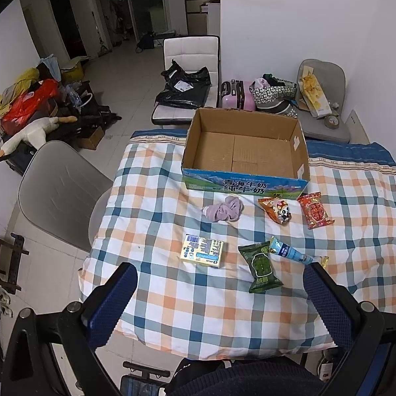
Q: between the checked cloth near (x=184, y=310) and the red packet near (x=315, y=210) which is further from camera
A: The red packet
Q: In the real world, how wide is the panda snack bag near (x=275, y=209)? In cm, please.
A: 8.4cm
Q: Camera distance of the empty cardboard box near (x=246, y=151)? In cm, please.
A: 63.9cm
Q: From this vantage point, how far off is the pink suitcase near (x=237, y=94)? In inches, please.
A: 46.4in
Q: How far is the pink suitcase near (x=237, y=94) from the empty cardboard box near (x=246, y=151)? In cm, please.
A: 76.7cm
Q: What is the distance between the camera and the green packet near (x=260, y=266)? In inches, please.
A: 17.3in
